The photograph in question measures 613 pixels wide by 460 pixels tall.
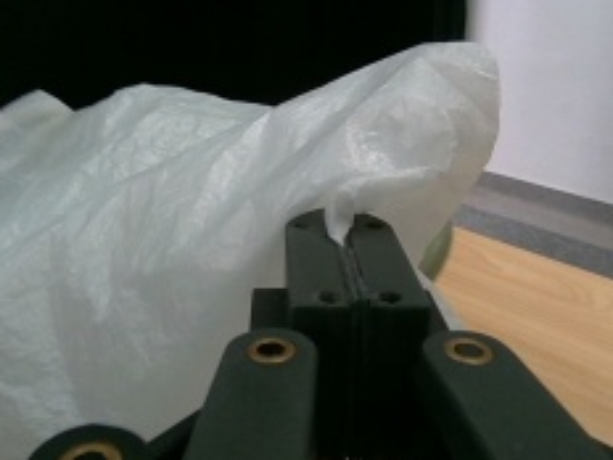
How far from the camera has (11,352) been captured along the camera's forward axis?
155 millimetres

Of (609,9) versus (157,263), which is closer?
(157,263)

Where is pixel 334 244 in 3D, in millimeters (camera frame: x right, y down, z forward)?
(5, 3, 103)

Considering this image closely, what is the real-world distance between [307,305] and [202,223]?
69mm

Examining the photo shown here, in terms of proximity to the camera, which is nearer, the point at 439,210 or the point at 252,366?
the point at 252,366

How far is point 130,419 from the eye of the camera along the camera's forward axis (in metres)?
0.143

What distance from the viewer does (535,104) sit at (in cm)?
179.4

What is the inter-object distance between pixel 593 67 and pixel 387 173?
1778 millimetres

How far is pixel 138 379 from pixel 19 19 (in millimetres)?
1220

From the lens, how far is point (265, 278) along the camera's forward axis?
0.129 metres

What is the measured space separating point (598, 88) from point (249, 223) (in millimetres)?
1794

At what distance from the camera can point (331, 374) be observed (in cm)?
8.2

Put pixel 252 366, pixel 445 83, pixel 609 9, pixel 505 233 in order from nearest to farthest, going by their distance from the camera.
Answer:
pixel 252 366
pixel 445 83
pixel 609 9
pixel 505 233

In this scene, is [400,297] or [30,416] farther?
[30,416]

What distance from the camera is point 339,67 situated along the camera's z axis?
1.674m

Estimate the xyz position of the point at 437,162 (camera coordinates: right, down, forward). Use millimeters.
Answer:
(29, -15, 130)

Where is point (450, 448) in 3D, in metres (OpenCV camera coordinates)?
(0.016, 0.024, 0.063)

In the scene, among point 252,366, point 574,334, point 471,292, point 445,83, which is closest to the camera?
point 252,366

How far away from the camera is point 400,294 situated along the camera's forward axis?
8.3 cm

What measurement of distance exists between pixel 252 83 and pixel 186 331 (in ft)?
4.921

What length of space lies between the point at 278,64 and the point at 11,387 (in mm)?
1527

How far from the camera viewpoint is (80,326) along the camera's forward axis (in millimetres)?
153

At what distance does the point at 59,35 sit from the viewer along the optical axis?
119.7 centimetres
